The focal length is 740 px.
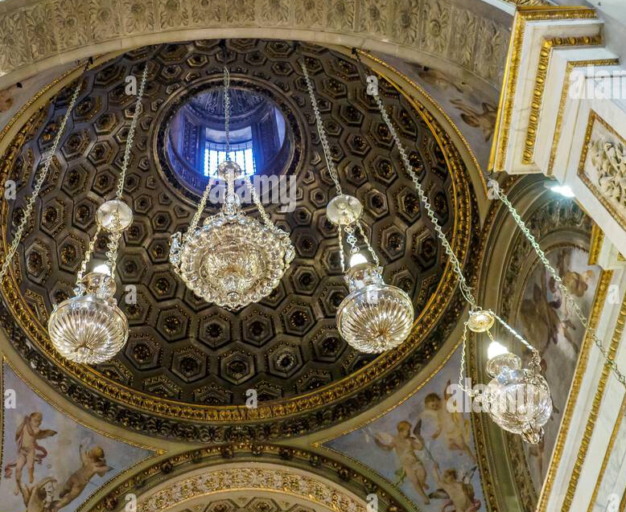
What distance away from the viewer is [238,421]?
40.4 feet

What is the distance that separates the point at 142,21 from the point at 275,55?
436 cm

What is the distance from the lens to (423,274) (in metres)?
12.0

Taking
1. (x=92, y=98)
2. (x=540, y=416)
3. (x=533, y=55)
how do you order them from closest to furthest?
(x=540, y=416)
(x=533, y=55)
(x=92, y=98)

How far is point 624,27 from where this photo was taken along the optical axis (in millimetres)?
5112

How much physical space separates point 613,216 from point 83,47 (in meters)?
4.89

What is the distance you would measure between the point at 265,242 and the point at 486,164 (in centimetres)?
460

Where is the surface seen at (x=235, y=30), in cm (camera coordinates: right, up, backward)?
(-78, 225, -728)

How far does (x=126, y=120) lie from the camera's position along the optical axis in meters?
11.6

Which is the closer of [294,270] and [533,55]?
[533,55]

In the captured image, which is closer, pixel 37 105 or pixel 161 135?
pixel 37 105

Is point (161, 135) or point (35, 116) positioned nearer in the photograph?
point (35, 116)

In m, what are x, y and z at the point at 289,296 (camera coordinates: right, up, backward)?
(-0.44, -0.73, -13.30)

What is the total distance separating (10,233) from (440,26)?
672 cm

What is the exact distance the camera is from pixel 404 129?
1098cm

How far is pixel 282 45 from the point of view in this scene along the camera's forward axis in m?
11.0

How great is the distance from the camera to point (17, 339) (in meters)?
10.6

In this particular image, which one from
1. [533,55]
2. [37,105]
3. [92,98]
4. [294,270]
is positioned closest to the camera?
[533,55]

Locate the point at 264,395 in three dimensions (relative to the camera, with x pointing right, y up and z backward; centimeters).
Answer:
(-84, -236, -1268)

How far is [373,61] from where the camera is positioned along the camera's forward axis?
30.1ft

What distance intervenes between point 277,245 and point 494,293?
5063 mm

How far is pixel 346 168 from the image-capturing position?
12392mm

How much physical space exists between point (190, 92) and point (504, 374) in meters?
8.63
